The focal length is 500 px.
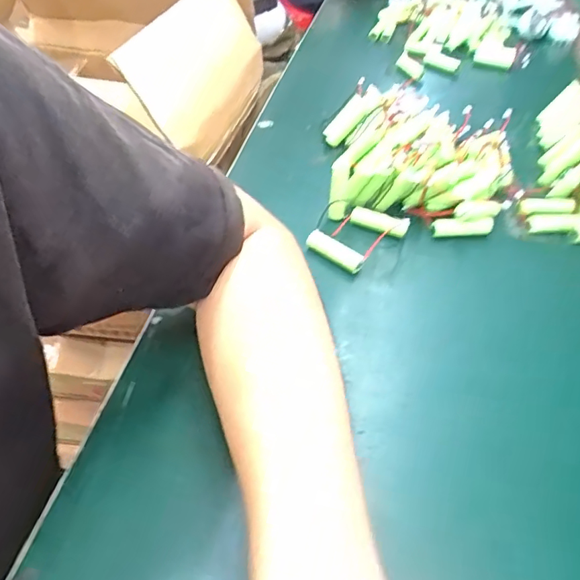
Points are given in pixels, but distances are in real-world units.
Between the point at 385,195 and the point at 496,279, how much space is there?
0.120 metres

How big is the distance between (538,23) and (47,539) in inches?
36.15

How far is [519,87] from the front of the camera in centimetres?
74.3

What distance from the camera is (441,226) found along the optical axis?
44.2 cm

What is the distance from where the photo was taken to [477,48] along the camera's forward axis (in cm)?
73.7

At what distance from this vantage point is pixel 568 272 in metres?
0.424

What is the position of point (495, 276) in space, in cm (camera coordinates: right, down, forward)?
(17.3, -1.1, 41.9)

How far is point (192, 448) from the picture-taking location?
293mm

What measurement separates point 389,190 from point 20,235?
1.047 feet

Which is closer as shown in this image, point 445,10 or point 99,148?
point 99,148

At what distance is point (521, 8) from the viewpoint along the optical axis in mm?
859

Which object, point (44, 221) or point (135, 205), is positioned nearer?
point (44, 221)

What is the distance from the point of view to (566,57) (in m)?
0.761

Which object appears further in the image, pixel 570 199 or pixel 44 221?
pixel 570 199

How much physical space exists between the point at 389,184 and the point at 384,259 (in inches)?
2.71

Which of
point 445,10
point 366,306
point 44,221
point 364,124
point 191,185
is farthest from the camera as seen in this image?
point 445,10

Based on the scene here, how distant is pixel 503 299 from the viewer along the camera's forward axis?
1.308 ft

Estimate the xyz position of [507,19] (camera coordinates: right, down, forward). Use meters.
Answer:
(0.360, -0.449, 0.827)

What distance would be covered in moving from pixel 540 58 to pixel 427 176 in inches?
20.13

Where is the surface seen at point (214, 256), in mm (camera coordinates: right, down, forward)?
(-42, -18, 275)

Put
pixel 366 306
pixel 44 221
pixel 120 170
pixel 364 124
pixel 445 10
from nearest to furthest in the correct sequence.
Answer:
pixel 44 221, pixel 120 170, pixel 366 306, pixel 364 124, pixel 445 10

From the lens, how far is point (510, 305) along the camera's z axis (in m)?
0.394

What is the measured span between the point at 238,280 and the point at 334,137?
11.43 inches
